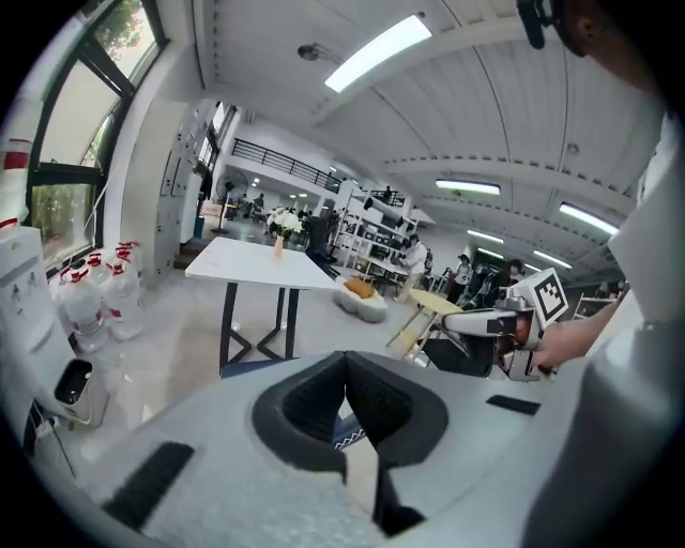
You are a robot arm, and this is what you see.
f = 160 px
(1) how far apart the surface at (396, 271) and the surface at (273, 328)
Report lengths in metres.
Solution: 2.31 metres
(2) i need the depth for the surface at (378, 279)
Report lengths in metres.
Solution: 3.27 metres
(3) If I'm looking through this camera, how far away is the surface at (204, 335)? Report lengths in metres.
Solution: 1.00 metres
